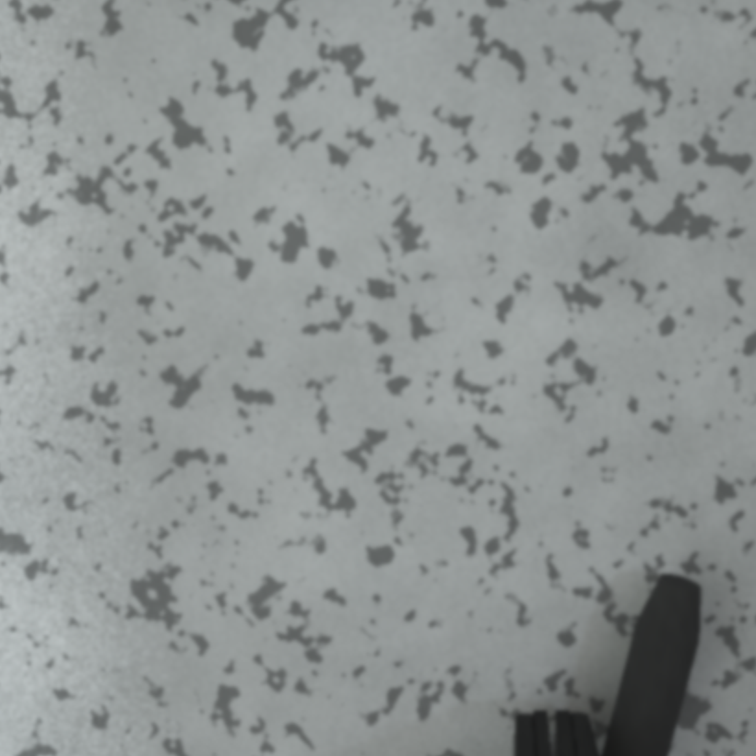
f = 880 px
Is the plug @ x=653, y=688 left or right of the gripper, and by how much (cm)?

Just about 1.3 cm right.

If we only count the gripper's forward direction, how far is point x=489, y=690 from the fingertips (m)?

Approximately 0.005 m.

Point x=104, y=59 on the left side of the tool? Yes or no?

Yes

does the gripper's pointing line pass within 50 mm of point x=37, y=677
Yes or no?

No

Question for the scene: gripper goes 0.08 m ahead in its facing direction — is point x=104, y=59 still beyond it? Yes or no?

No

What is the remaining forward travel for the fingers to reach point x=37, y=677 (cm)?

Something like 1.1 cm.

